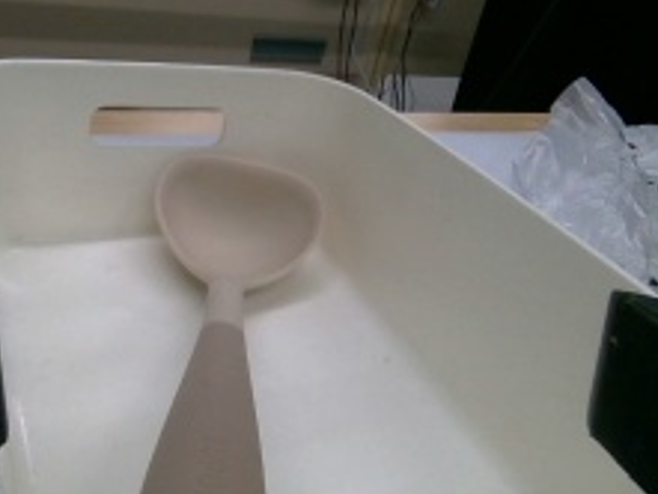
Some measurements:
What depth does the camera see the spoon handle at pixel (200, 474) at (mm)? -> 115 millimeters
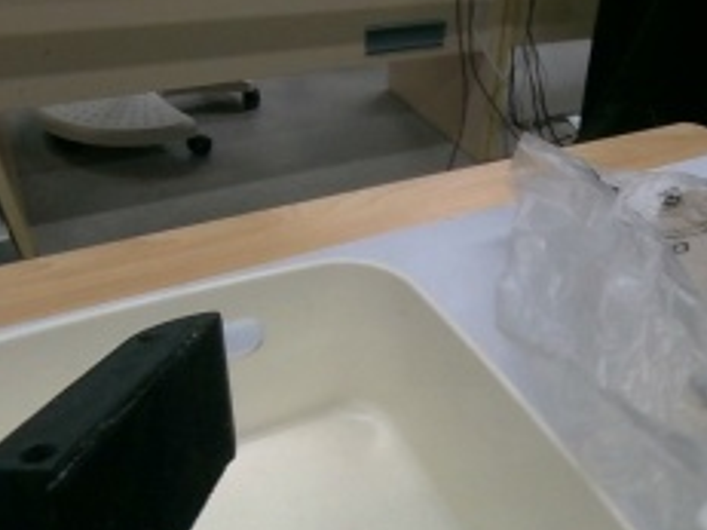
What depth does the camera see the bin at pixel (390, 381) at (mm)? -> 328 millimeters
